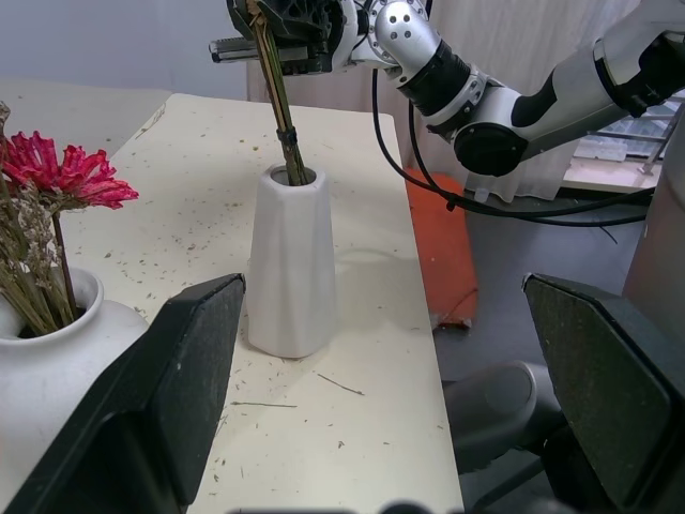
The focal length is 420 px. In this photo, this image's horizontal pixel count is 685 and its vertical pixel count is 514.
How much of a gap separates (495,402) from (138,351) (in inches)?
18.22

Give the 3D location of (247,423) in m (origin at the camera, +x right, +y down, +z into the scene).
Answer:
(-0.065, 0.108, 0.281)

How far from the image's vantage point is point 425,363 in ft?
1.09

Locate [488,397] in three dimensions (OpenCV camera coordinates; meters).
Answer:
(0.161, 0.151, 0.464)

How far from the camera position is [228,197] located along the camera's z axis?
48.9 centimetres

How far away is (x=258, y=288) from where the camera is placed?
289mm

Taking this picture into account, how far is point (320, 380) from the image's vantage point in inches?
12.24

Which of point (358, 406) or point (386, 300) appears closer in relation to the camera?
point (358, 406)

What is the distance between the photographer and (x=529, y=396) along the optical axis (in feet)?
1.46

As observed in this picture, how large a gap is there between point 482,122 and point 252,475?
33.1 centimetres

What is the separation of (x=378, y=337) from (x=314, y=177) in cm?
14.8

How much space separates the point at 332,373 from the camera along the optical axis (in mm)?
316

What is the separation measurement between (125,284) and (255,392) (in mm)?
163

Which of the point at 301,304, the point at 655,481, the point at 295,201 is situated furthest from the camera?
the point at 301,304

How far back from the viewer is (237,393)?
0.972 feet

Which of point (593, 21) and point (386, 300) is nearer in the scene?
point (386, 300)

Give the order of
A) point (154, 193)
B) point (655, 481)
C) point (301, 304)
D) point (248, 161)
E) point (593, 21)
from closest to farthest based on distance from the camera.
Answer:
1. point (655, 481)
2. point (301, 304)
3. point (154, 193)
4. point (248, 161)
5. point (593, 21)

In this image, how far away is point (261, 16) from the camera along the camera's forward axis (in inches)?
8.56

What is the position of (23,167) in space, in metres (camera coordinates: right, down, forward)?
(-0.123, -0.037, 0.157)

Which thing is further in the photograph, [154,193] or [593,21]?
[593,21]

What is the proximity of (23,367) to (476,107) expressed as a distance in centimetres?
37.3

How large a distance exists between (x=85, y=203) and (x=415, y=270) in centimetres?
30.2

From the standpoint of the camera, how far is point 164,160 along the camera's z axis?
54.7 centimetres
